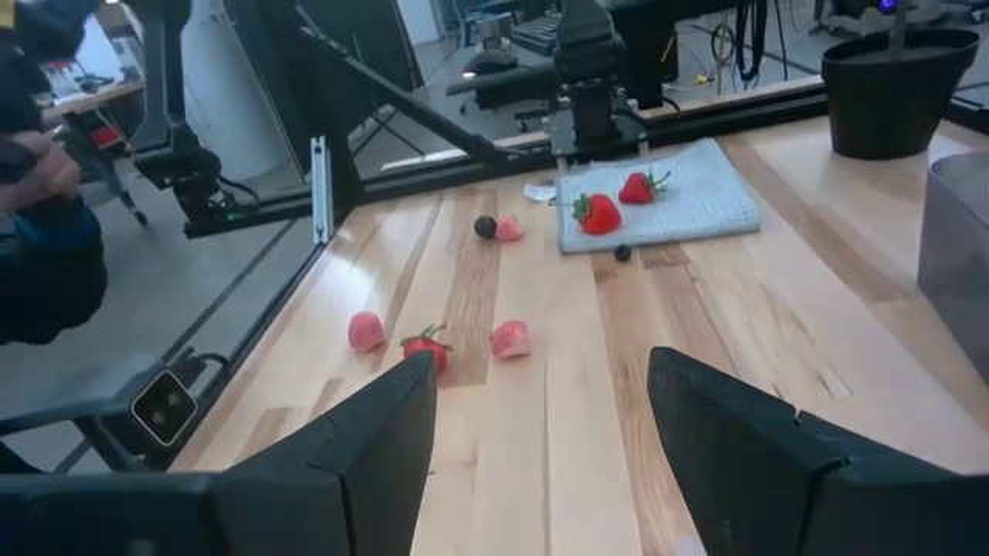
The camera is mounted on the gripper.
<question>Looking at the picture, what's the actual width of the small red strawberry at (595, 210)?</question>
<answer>1.7 inches</answer>
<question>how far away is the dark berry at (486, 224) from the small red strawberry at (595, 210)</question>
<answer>4.9 inches</answer>
